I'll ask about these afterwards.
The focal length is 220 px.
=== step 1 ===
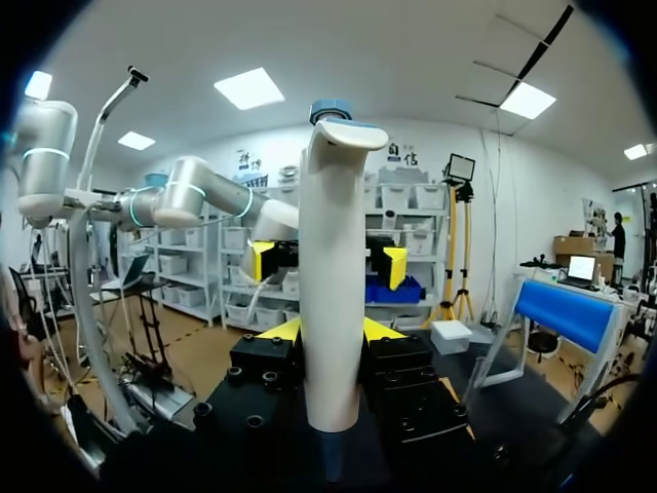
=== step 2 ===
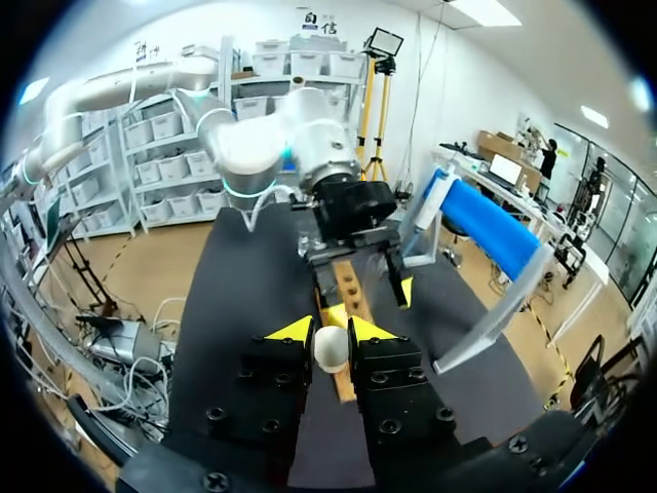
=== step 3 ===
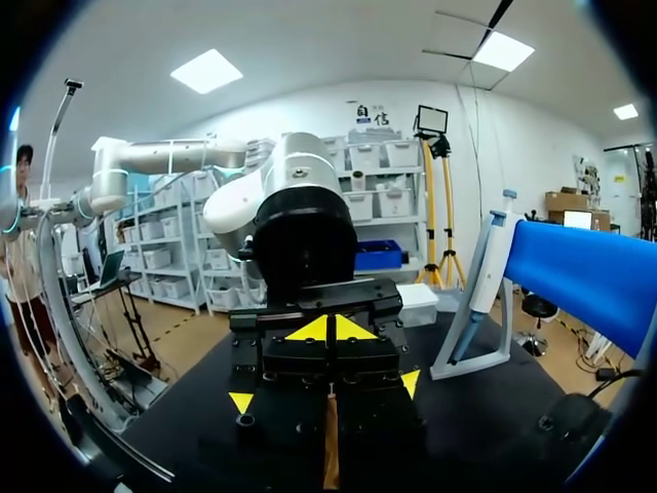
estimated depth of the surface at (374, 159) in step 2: 2.0m
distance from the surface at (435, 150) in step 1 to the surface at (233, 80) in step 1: 2.4m
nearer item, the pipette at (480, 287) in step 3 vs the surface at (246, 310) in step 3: The surface at (246, 310) in step 3
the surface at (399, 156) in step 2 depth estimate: 2.5m
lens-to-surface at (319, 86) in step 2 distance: 1.6m
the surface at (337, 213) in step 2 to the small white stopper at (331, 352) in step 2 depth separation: 0.1m
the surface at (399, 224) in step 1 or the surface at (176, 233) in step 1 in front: The surface at (399, 224) in step 1
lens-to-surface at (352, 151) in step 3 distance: 1.8m
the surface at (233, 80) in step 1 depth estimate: 1.5m
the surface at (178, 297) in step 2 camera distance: 1.2m
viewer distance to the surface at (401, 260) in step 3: 1.8m
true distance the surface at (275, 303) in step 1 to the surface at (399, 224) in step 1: 1.6m
